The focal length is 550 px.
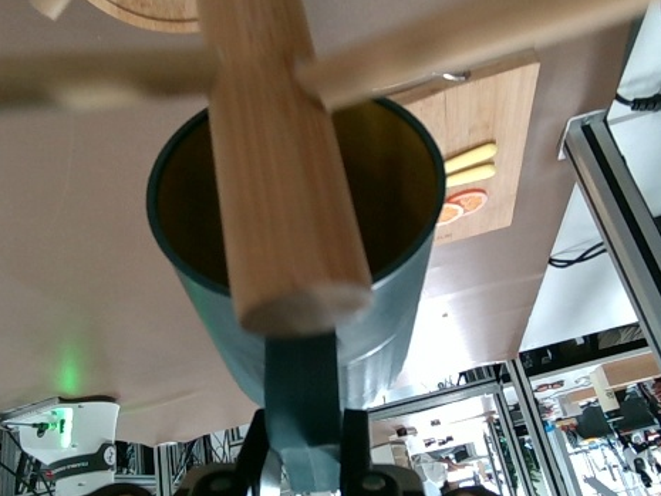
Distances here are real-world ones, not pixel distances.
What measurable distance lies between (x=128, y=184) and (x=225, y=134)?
46.4 cm

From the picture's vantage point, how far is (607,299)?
1.322 metres

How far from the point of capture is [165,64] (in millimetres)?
104

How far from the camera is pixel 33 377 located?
3.195 ft

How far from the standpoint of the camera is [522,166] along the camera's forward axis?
0.647m

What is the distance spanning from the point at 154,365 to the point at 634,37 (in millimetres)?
929

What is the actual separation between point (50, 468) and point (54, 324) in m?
0.506

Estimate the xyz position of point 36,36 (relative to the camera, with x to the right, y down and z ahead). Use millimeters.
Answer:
(-196, -141, 370)

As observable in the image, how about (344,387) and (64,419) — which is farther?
(64,419)

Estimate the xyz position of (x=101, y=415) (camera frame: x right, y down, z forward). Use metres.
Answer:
(-0.484, 0.355, 1.168)

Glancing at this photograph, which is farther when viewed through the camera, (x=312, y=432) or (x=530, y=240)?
(x=530, y=240)

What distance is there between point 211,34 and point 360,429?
0.103m

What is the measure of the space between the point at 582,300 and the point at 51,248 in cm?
113.1

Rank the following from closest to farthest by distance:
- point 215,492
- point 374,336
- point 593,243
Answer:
point 215,492 → point 374,336 → point 593,243

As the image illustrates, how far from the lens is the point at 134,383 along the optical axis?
3.688 ft

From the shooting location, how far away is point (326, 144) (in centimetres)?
10.3

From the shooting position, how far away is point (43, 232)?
0.579 metres

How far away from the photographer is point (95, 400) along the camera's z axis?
1.169 m

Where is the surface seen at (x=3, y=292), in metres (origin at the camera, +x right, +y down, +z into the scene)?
(-0.397, 0.054, 0.675)

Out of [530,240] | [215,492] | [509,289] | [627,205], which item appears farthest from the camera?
[509,289]

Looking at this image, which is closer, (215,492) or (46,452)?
(215,492)

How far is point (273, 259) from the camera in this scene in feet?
0.314

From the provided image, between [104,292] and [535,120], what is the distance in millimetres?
569
